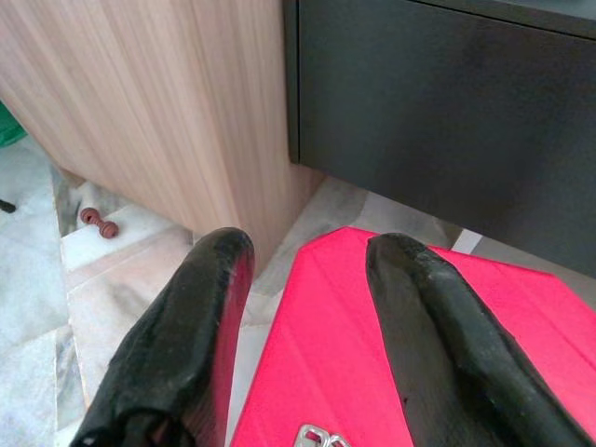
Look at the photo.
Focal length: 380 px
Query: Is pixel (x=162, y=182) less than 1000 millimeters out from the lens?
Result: Yes.
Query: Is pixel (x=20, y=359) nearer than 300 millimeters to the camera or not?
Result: No.
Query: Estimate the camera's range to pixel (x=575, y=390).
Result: 286 millimeters, roughly.
